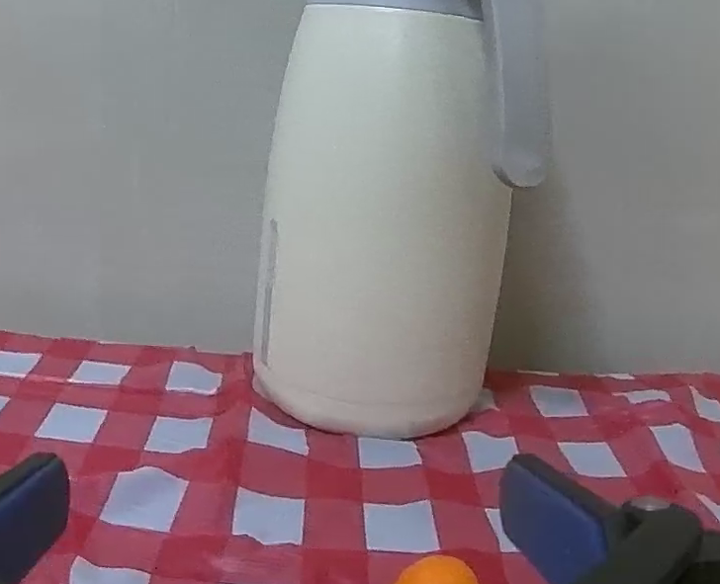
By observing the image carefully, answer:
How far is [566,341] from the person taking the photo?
50.0 centimetres

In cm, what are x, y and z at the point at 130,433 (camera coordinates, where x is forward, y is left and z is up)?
(34.5, 11.2, -7.0)

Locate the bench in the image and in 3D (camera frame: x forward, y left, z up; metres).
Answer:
(287, 508), at (0.301, 0.030, -0.091)

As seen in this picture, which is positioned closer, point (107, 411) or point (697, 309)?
point (107, 411)

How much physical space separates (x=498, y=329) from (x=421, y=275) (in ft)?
0.558

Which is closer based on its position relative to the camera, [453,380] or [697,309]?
[453,380]

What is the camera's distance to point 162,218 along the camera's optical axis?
464 millimetres

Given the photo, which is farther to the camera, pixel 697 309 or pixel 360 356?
pixel 697 309

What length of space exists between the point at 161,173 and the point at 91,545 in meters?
0.266

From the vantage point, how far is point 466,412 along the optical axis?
390 mm

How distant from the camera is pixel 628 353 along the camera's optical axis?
0.504 metres

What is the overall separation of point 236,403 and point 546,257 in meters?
0.233

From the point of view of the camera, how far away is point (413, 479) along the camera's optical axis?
332 mm

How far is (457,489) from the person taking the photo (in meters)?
0.328

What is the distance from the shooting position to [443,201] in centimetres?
33.2

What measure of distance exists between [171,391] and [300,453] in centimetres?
9.0

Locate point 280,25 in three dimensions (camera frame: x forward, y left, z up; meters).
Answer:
(0.432, 0.047, 0.164)

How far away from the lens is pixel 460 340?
14.40 inches
